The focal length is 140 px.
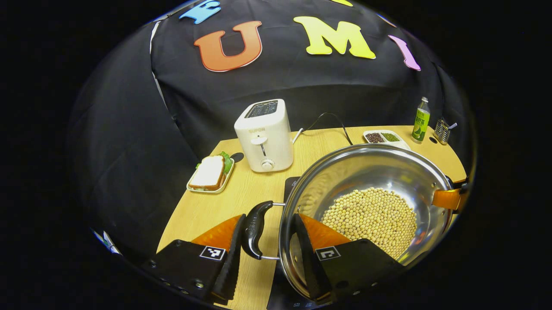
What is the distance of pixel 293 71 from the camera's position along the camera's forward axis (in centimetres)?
41.7

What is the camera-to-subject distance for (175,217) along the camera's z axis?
0.845 feet

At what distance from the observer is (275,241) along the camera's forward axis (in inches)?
7.80

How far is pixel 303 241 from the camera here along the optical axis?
0.083 metres

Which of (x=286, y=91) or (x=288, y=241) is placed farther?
(x=286, y=91)

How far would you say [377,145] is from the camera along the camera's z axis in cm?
17.8

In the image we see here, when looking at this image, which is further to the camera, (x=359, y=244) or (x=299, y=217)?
(x=299, y=217)

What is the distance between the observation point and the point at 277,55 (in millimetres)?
374

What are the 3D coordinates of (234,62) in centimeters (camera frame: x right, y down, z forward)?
(-15.2, -41.3, 38.6)

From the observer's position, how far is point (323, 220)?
0.174 metres

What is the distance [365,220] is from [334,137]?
13.62 inches

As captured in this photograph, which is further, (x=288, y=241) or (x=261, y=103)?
(x=261, y=103)

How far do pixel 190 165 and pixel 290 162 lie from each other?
22.19 inches

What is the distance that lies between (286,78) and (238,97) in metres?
0.205

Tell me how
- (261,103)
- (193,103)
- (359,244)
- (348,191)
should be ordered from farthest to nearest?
(193,103), (261,103), (348,191), (359,244)

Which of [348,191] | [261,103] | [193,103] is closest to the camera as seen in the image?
[348,191]

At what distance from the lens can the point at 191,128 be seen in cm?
56.6

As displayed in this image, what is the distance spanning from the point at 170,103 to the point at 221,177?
20.13 inches

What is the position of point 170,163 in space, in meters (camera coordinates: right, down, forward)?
(-0.500, 0.031, 0.523)

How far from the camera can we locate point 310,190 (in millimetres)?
166

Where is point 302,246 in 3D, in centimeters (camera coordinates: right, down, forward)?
(2.0, 7.3, 7.9)

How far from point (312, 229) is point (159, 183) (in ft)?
2.228

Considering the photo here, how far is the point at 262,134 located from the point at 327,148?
22.2 cm
